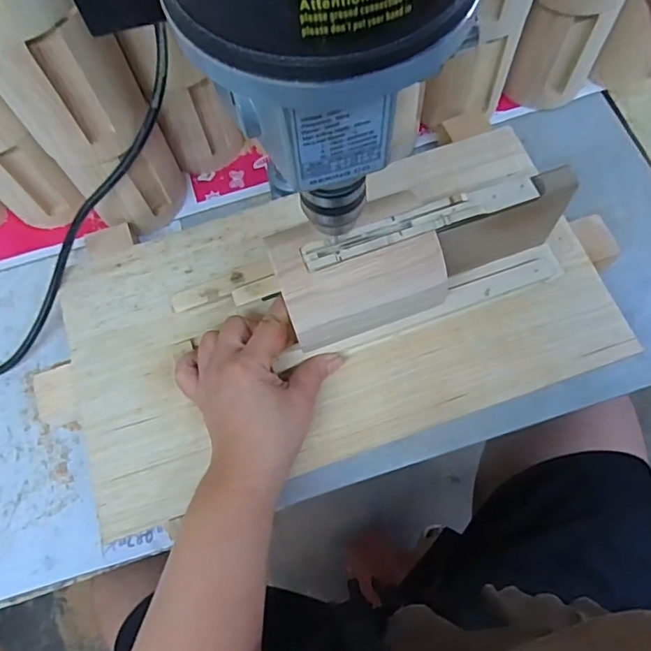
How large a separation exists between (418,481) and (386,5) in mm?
962

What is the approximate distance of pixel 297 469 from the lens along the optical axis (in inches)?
14.23

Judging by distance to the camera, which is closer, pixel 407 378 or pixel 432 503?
pixel 407 378

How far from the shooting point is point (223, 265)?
42.3cm

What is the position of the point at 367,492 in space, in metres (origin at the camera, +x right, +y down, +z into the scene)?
(0.080, 0.314, 1.028)

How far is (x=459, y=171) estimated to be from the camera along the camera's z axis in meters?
0.45

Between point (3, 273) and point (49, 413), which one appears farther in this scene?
point (3, 273)

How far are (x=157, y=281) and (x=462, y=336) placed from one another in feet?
0.77

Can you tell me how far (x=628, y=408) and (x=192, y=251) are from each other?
442 millimetres

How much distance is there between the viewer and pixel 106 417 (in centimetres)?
38.5

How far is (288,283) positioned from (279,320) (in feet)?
0.11

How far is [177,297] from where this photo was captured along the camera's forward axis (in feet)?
1.35

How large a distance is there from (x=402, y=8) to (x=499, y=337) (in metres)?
0.29

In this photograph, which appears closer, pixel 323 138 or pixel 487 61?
pixel 323 138

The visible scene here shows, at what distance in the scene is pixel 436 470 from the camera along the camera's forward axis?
100.1cm

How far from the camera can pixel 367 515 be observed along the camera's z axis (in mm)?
1023

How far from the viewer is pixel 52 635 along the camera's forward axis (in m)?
0.98

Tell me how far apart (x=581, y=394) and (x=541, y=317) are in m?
0.07

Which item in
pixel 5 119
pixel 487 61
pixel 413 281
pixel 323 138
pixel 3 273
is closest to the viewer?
pixel 323 138

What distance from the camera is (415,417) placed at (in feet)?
1.24

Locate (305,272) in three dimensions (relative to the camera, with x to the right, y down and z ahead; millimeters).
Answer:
(-12, -31, 321)

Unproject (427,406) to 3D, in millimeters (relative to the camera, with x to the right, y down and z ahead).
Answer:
(71, 56, 380)

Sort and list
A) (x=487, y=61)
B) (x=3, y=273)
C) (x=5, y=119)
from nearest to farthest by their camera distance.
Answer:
1. (x=5, y=119)
2. (x=487, y=61)
3. (x=3, y=273)
